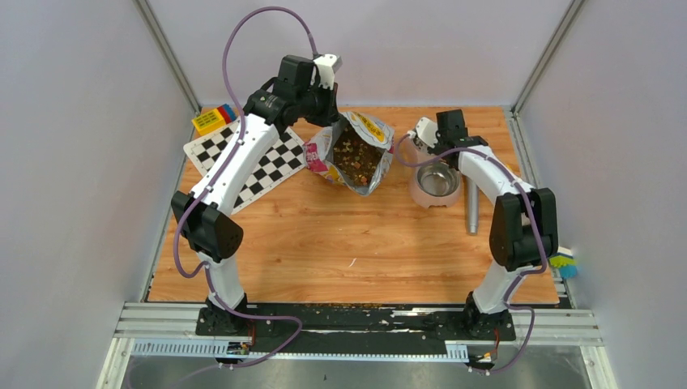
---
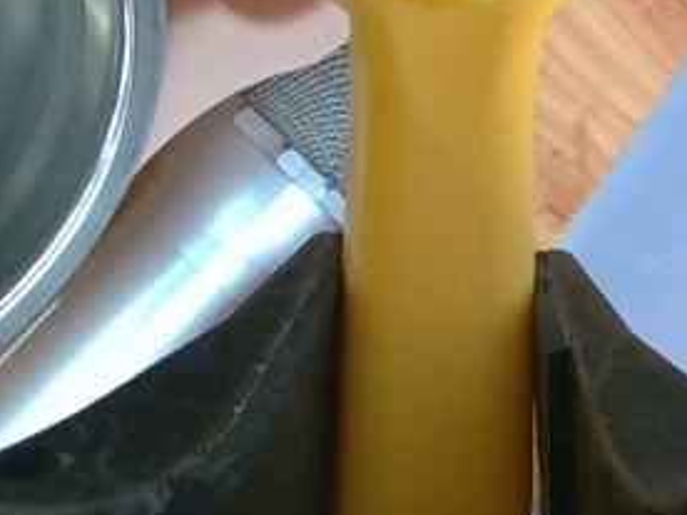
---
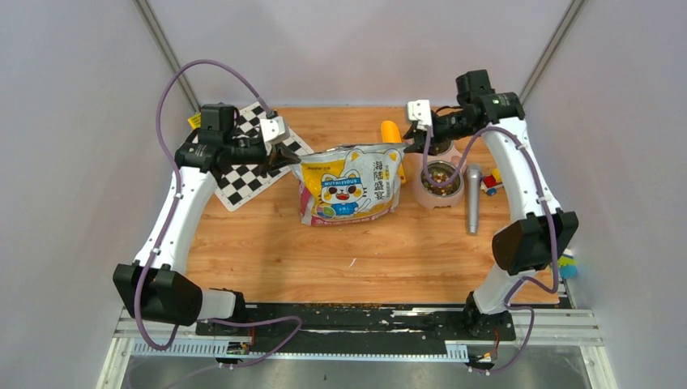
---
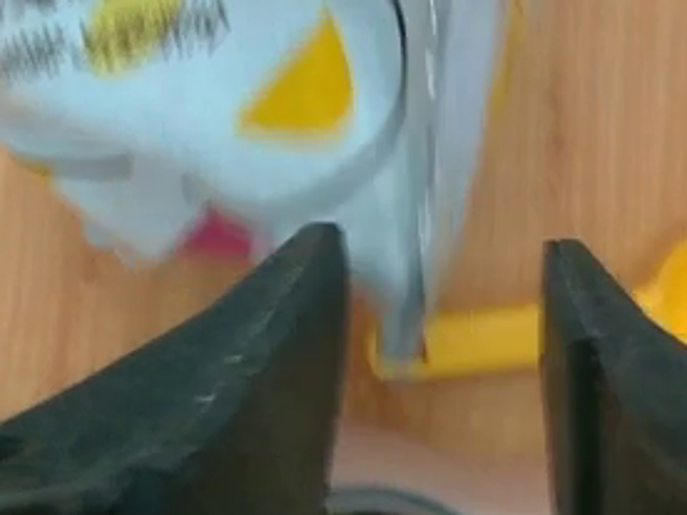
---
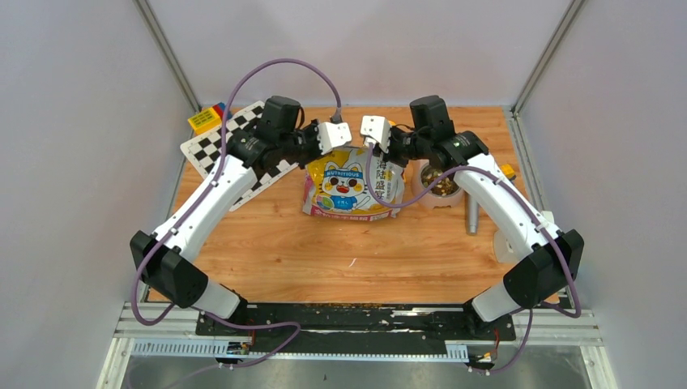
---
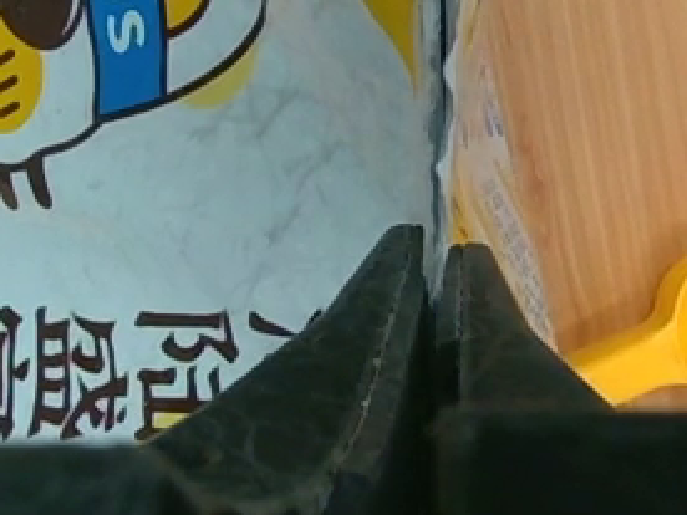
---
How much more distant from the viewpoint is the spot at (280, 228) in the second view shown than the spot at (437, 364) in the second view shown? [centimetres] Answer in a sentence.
My estimate is 12.7 cm.
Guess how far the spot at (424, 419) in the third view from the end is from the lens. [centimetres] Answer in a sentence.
That's 43.5 cm.
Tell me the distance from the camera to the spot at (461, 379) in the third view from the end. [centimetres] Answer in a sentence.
The depth is 43.8 cm.
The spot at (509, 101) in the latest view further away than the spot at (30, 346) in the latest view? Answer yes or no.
yes
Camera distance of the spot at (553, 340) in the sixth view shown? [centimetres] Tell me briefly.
Somewhere near 44.2 cm.
